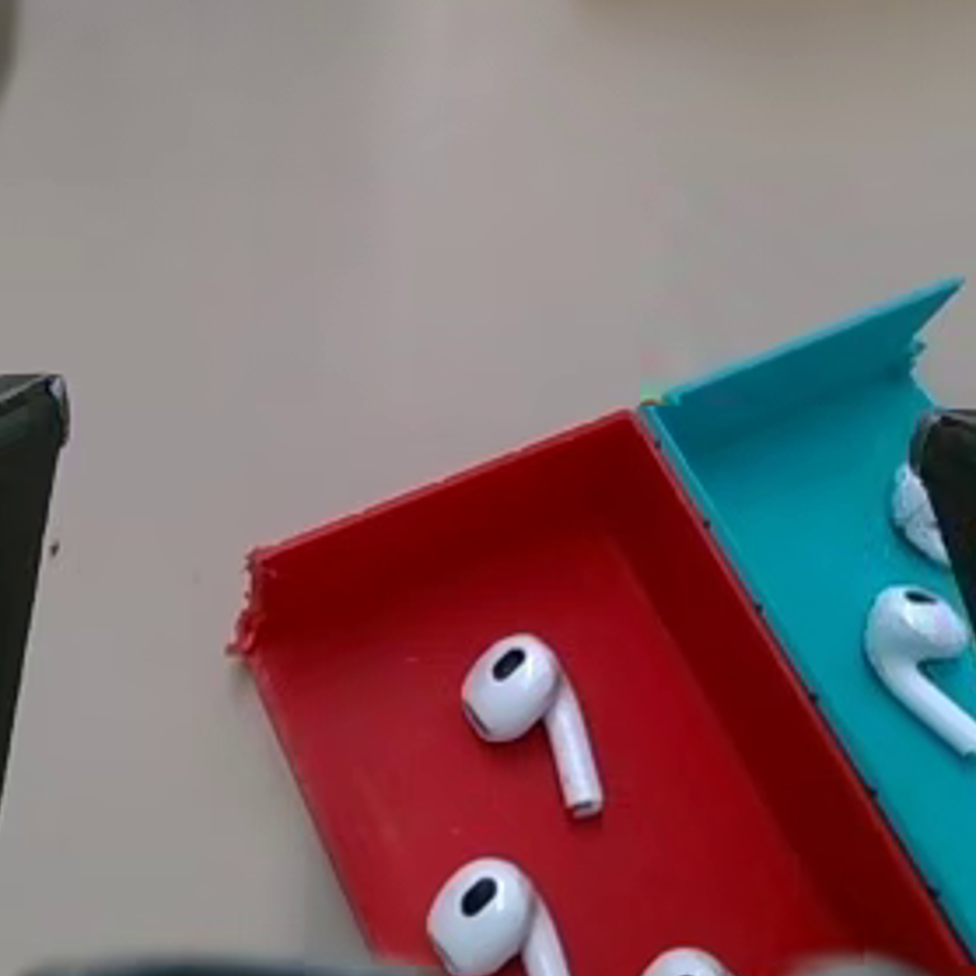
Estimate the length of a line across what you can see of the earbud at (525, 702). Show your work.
Real span ≈ 2.6 cm
Edge pixels: (480, 656), (596, 773)
Span in the image = √((596 - 480)² + (773 - 656)²) = 165 px
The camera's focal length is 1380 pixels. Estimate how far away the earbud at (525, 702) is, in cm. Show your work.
Depth = focal length · real span / span in the image = 1380 · 2.6 / 165 = 21.7 cm
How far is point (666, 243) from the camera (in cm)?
28.8
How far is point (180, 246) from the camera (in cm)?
27.7
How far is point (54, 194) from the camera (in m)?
0.281
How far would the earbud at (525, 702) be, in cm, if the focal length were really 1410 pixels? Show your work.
Depth = focal length · real span / span in the image = 1410 · 2.6 / 165 = 22.2 cm
